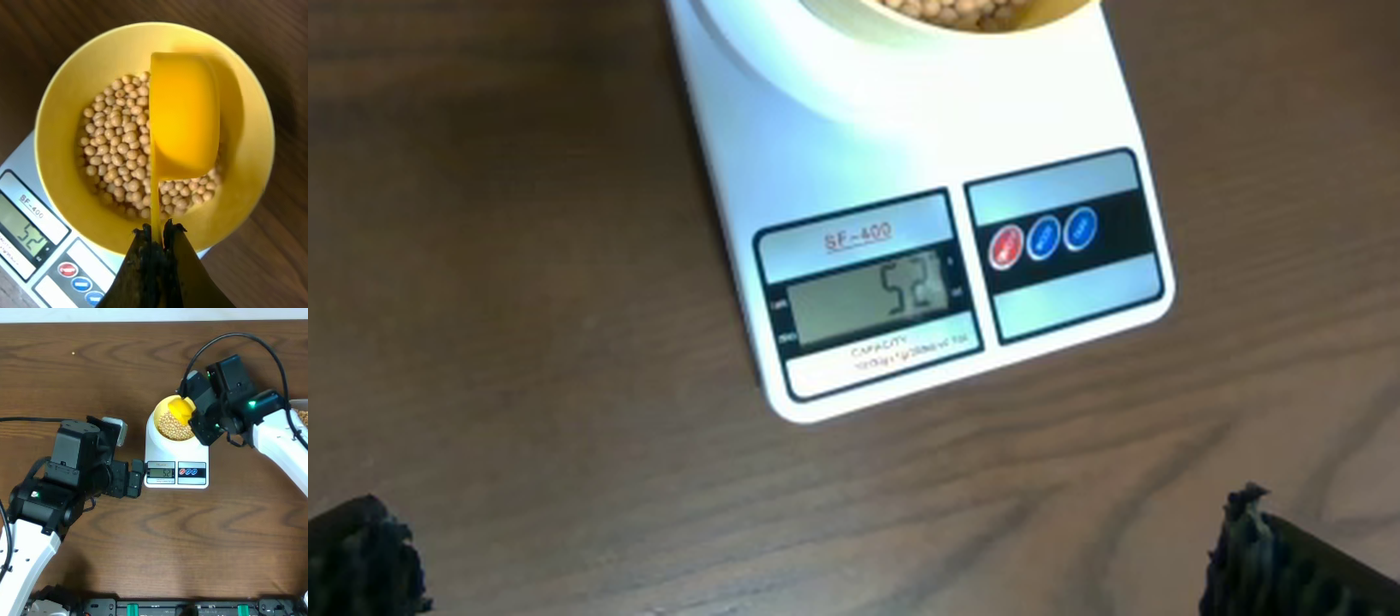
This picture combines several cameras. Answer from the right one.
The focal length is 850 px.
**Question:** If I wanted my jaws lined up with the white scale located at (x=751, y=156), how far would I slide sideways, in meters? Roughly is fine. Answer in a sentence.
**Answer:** My estimate is 0.02 m left.

